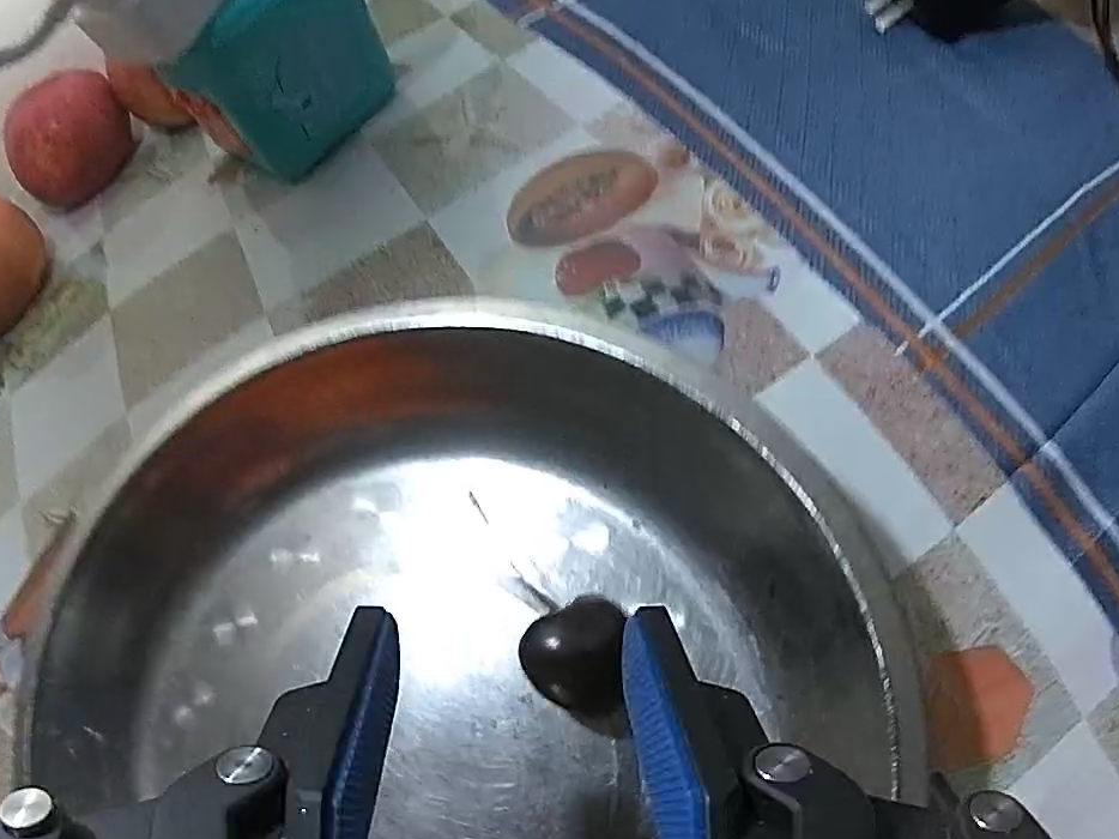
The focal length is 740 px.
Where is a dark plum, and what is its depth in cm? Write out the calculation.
Location: (575, 656)
Opposite edges: (567, 709), (574, 601)
Apparent size = √((574 - 567)² + (709 - 601)²) = 108 px
True size ≈ 2.5 cm
Depth = focal length · true size / apparent size = 740 · 2.5 / 108 = 17.1 cm
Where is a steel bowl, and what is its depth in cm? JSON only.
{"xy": [222, 527], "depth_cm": 21.1}
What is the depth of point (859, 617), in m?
0.131
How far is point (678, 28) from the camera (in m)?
0.265
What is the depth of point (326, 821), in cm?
7.2
